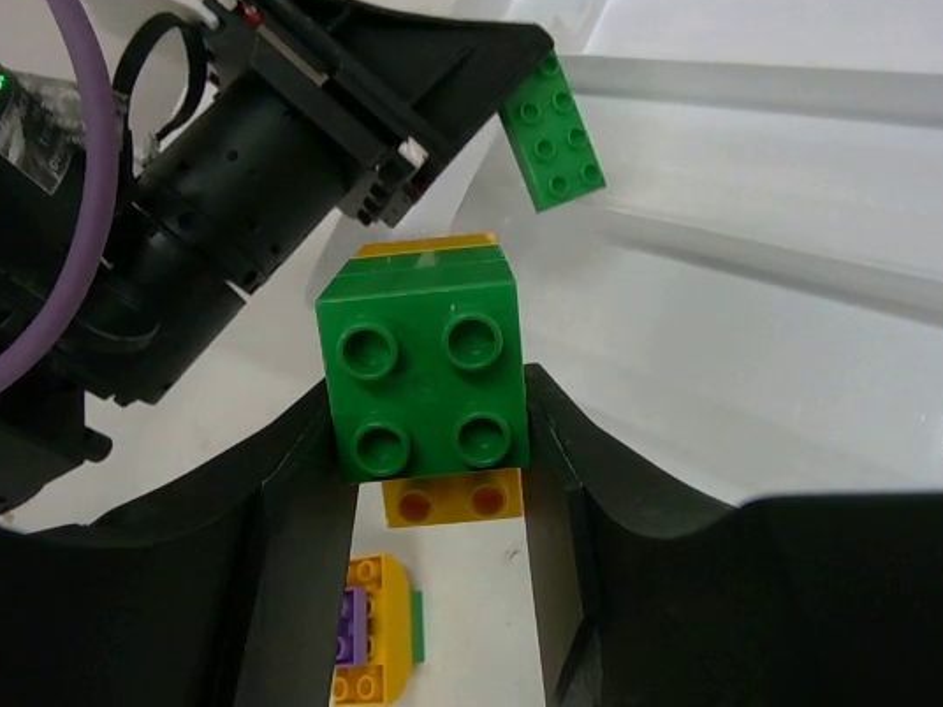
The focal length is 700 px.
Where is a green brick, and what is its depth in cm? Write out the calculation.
Pixel: (542, 122)
Endpoints: (526, 81), (572, 200)
Span in the image = sqrt((572 - 526)^2 + (200 - 81)^2) = 128 px
Actual span: about 5.1 cm
Depth = focal length * actual span / span in the image = 700 * 5.1 / 128 = 27.9 cm
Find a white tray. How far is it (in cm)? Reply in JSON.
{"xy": [782, 306], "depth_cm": 28.8}
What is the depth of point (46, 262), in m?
0.185
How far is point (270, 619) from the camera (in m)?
0.077
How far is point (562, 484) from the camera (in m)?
0.083
